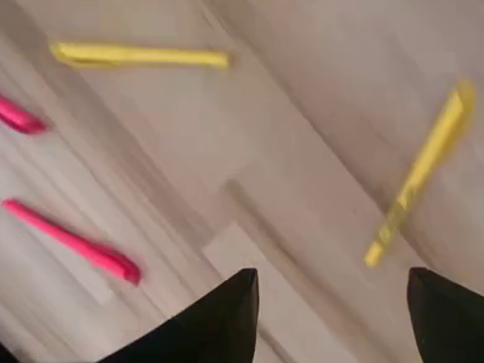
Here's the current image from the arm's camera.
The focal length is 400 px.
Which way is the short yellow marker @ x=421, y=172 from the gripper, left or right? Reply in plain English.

Aligning the TCP with the short yellow marker @ x=421, y=172 requires a shift to the right.

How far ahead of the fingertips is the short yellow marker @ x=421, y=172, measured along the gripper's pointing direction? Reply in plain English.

For the fingertips to be even with the short yellow marker @ x=421, y=172, the arm must advance 0.165 m.

